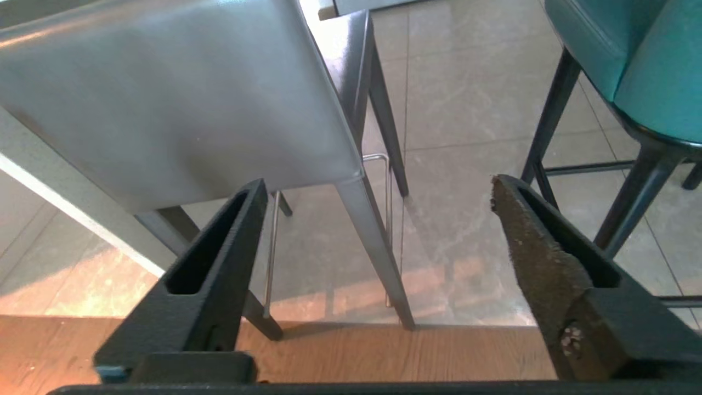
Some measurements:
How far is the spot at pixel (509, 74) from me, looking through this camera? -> Depth: 134.5 cm.
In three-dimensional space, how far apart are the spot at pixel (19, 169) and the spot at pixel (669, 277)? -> The distance is about 125.6 cm.
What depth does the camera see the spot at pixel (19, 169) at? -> Looks like 55.7 cm.
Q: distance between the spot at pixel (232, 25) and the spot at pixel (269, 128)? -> About 11.6 cm apart.
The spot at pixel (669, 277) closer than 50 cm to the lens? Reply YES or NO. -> NO
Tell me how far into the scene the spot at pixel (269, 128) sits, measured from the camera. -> 40.4 cm, roughly.
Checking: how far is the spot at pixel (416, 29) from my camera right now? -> 173.3 cm or so.
